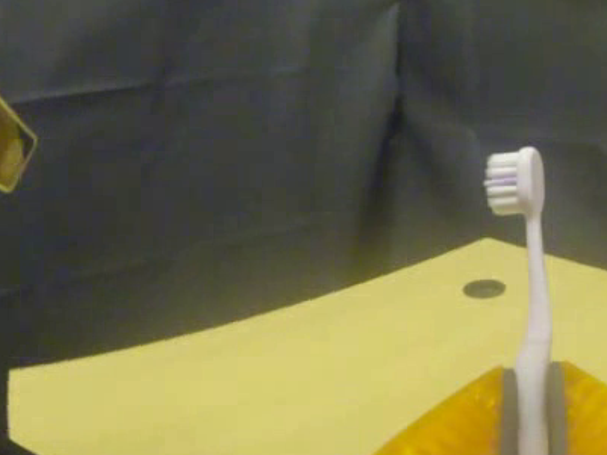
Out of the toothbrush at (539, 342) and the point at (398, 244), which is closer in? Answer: the toothbrush at (539, 342)
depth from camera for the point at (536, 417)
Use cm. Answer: 11.2 centimeters
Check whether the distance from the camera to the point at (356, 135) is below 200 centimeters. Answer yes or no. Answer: yes
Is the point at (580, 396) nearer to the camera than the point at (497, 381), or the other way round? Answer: the point at (580, 396)
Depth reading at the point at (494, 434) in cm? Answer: 10.1 centimeters
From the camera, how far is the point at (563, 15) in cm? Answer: 55.8 centimeters
